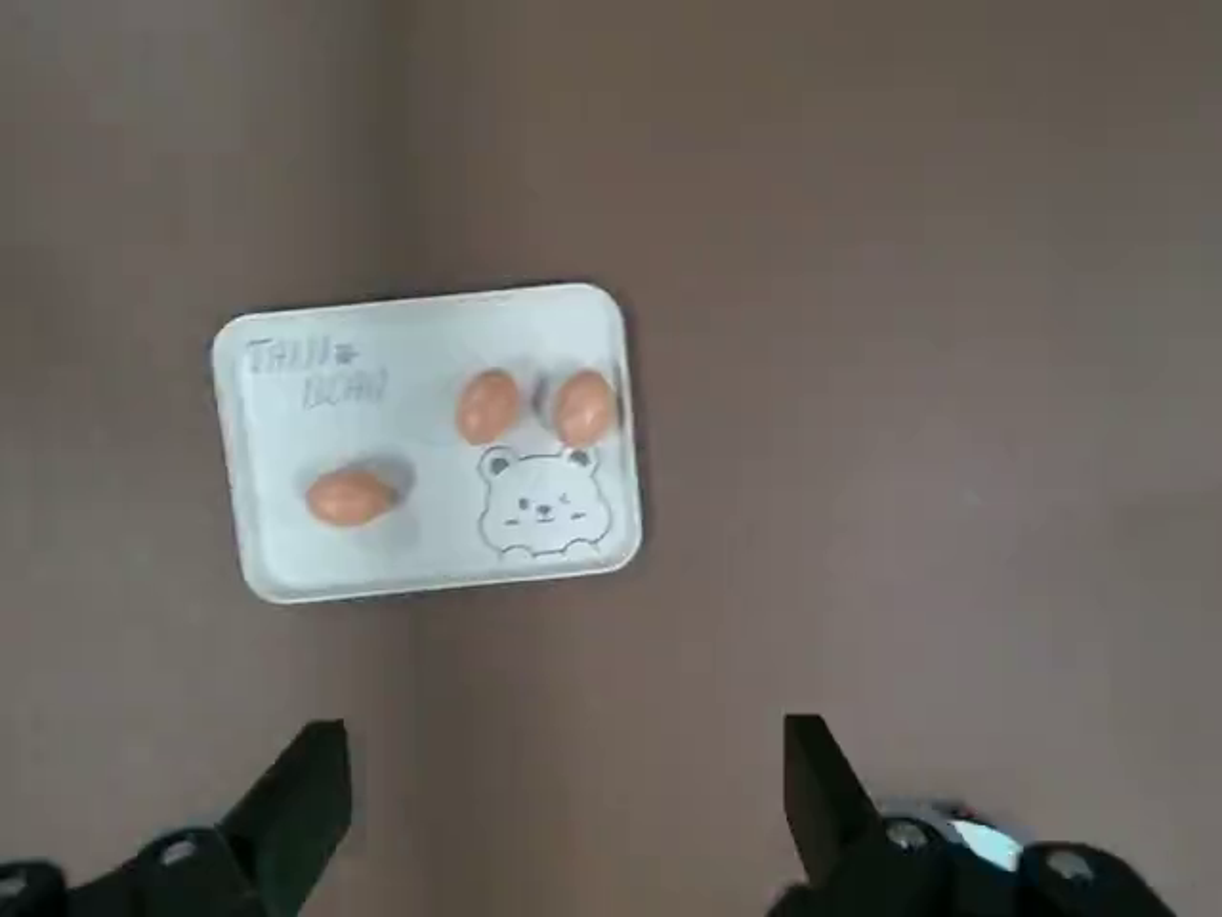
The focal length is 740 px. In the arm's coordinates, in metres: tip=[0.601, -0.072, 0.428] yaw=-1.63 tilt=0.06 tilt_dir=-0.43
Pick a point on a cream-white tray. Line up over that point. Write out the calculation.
Cream-white tray: pixel (411, 554)
Where the gripper would land: (594, 497)
Offset right in the image ≈ -0.143 m
Offset up in the image ≈ -0.044 m
Image right, in the arm's axes = (cos(yaw), sin(yaw)) = (cos(-1.63), sin(-1.63)) = (-0.059, -0.998)
Image up, in the arm's axes = (-sin(yaw), cos(yaw)) = (0.998, -0.059)
Move = offset right × image right + offset up × image up = -0.143 × (-0.059, -0.998) + (-0.044) × (0.998, -0.059) = (-0.035, 0.145) m
New position = tip + move = (0.601, -0.072) + (-0.035, 0.145) = (0.566, 0.073) m
Length of the move = √((-0.035)² + 0.145²) = 0.149 m
Lined up already (within 0.02 m)? 0.149 ≥ 0.02, so no
